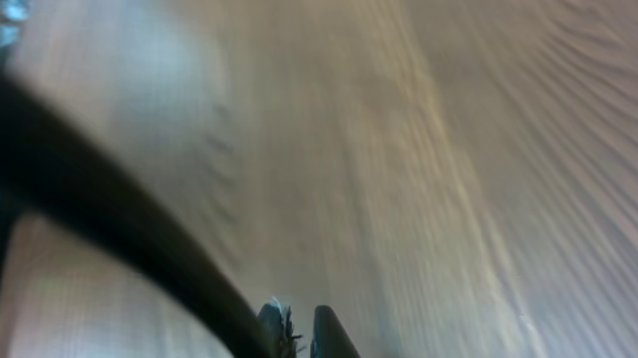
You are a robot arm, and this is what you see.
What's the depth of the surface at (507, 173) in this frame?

269 mm

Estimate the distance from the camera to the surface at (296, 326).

261 mm

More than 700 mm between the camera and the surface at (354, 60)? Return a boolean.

False

